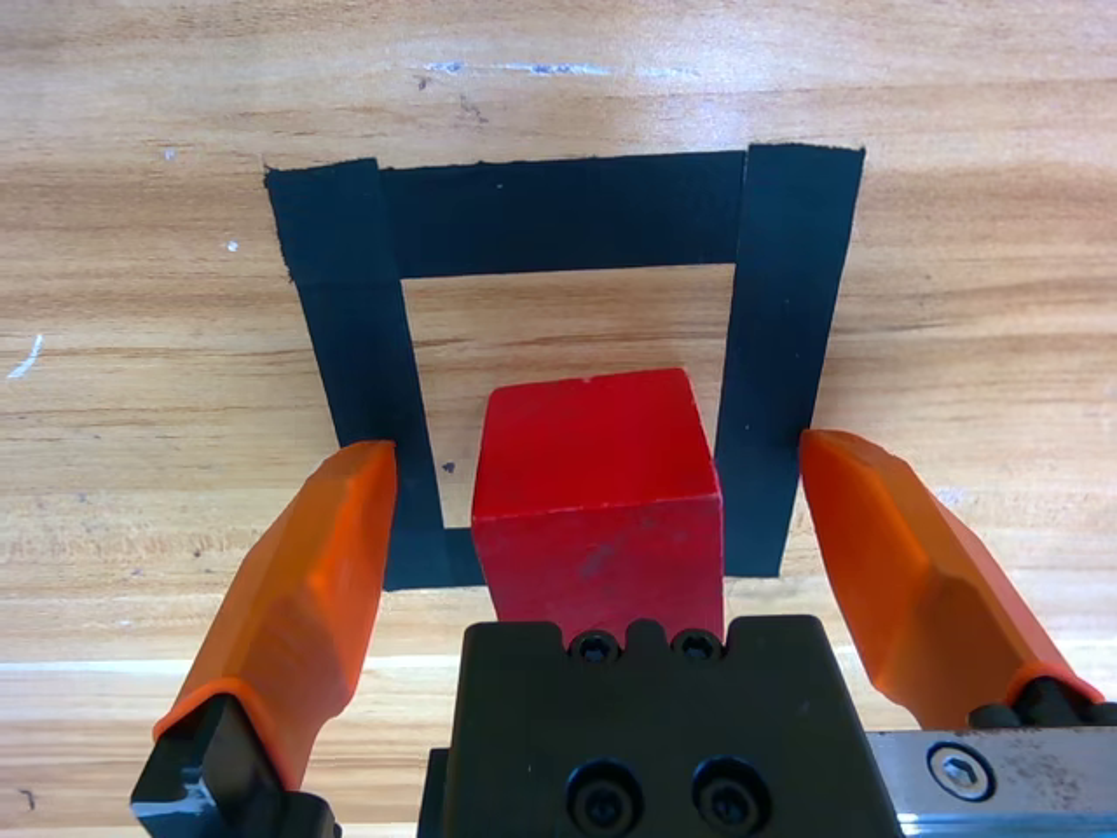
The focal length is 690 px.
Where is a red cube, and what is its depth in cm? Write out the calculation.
Position in the image: (597, 498)
Edges: (471, 513), (720, 500)
Size in pixels = √((720 - 471)² + (513 - 500)²) = 249 px
Real size ≈ 3.9 cm
Depth = focal length × real size / size in pixels = 690 × 3.9 / 249 = 10.8 cm
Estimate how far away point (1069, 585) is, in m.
0.173
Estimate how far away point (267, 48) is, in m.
0.107
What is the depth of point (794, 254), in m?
0.125
